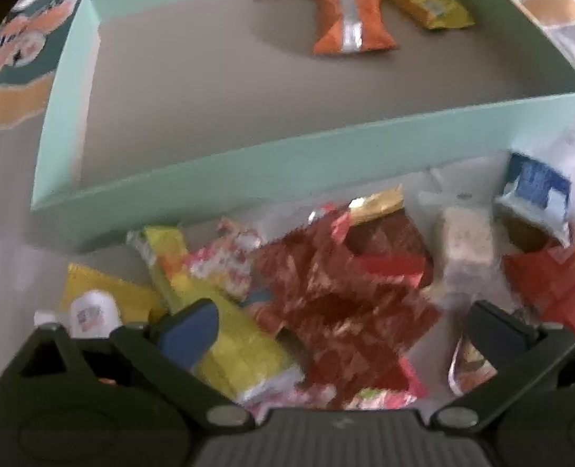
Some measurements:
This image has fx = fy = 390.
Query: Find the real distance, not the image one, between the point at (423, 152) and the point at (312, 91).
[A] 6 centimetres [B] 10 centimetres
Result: B
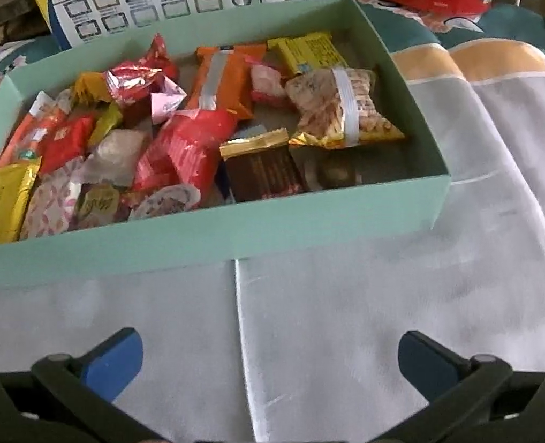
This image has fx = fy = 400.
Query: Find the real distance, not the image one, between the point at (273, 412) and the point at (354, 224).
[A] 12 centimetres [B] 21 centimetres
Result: A
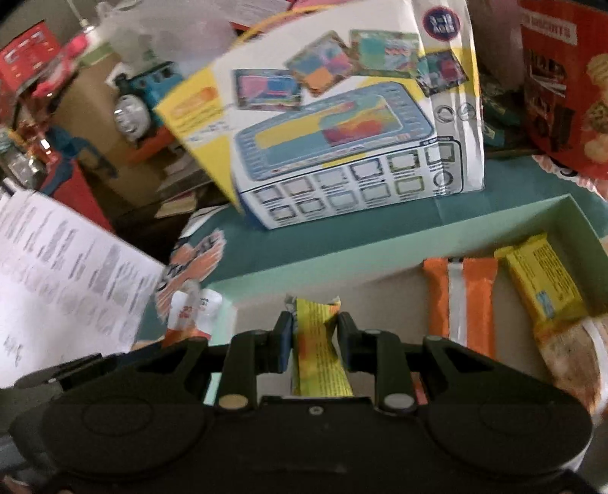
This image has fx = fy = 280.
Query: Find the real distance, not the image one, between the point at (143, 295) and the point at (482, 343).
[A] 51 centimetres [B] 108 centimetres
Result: A
